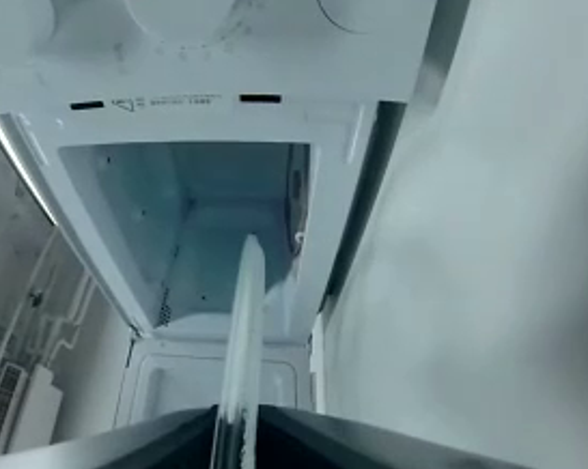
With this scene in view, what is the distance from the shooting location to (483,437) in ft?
0.379

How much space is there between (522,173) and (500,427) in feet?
0.312

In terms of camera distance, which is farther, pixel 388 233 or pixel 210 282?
pixel 210 282

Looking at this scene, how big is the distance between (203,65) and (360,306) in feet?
0.752

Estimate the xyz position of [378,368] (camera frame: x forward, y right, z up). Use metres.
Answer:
(0.238, 0.067, -0.102)

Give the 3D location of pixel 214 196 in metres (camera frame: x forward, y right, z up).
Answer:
(0.560, -0.139, 0.068)

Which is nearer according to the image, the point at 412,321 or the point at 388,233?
the point at 412,321

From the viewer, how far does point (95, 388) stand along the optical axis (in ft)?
8.694

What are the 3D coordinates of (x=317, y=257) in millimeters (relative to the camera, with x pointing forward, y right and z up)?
(279, 20, -19)

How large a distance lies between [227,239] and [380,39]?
43.2 centimetres

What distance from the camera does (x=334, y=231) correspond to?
0.255 meters

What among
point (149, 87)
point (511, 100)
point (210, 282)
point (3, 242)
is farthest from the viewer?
point (3, 242)

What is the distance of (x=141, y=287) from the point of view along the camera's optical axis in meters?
0.346

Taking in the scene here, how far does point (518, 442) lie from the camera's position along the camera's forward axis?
9.7 centimetres

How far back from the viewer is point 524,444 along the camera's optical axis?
93 millimetres

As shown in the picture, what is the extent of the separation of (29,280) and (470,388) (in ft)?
12.277

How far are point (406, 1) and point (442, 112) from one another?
0.192ft

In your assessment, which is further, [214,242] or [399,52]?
[214,242]

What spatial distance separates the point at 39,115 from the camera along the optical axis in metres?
0.162

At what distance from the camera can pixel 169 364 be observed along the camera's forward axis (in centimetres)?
36.5

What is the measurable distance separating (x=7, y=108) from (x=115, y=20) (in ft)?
0.260

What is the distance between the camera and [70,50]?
0.110 m

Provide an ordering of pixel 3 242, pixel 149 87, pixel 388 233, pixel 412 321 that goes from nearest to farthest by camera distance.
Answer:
pixel 149 87 → pixel 412 321 → pixel 388 233 → pixel 3 242
